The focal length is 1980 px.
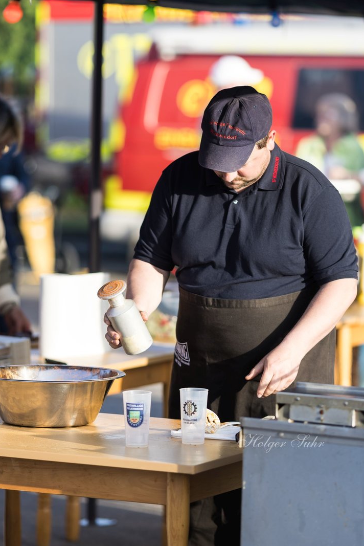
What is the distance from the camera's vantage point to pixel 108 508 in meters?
10.6

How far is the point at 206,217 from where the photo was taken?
6.56 meters

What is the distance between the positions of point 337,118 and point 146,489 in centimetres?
1538

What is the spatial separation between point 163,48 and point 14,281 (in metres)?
15.0

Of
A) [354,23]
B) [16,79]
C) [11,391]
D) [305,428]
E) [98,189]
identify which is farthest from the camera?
[16,79]

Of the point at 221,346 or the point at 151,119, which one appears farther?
the point at 151,119

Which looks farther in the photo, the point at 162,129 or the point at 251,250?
the point at 162,129

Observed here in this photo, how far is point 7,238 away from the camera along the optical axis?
14.0m

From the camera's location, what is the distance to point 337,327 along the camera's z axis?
31.6 ft

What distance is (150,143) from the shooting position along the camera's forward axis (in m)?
24.8

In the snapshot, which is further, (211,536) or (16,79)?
(16,79)

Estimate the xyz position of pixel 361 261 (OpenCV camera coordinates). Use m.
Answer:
(1.00, -0.07, 11.08)

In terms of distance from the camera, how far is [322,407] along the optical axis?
4.93 m

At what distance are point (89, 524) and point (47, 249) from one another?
14.8m

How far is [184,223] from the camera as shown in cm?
661

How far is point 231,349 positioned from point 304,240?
467mm

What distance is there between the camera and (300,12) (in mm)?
11187

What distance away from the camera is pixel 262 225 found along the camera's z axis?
6.38 metres

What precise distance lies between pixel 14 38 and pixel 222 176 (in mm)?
33593

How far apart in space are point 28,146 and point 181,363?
2622 cm

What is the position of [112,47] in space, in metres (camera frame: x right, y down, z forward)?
(-0.96, -3.11, 27.35)

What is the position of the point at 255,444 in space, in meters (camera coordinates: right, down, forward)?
(0.19, 0.43, 4.99)

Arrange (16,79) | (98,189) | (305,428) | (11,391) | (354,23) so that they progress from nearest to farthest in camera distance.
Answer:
(305,428), (11,391), (98,189), (354,23), (16,79)
